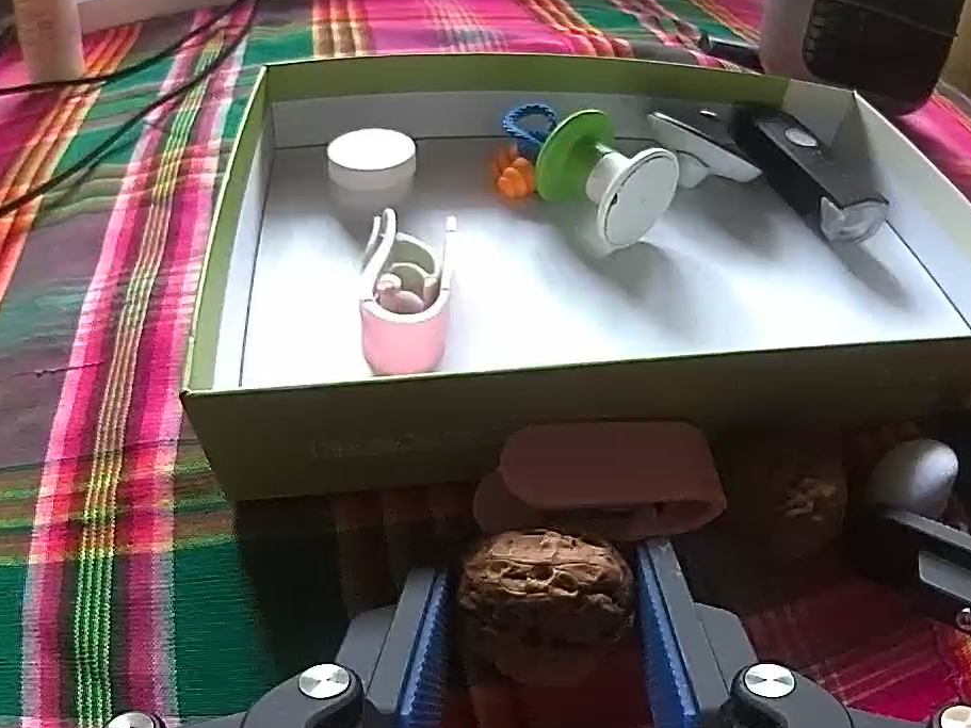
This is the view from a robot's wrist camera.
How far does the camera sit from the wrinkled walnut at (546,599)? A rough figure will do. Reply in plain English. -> That's 10 centimetres.
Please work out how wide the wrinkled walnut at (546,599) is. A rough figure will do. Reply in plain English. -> About 3 centimetres across.
